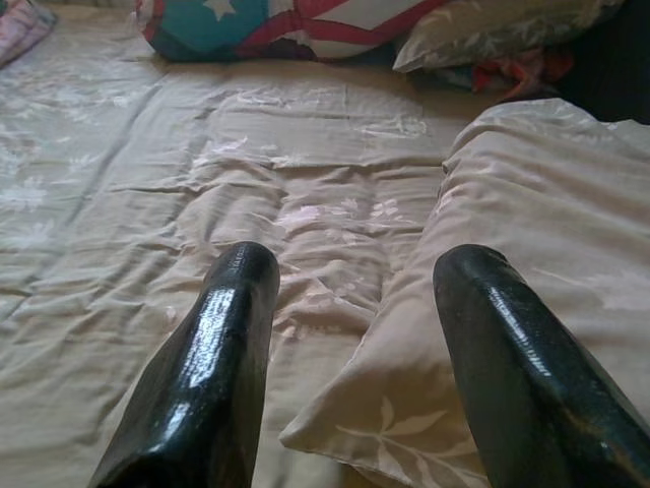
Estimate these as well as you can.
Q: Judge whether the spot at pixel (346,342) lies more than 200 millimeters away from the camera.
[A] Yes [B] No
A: [A]
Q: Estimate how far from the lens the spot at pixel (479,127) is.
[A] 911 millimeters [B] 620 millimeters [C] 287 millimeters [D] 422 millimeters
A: [B]
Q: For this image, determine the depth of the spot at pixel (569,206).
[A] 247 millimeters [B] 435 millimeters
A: [B]
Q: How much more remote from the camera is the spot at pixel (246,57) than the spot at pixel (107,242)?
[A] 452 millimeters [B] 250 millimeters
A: [A]
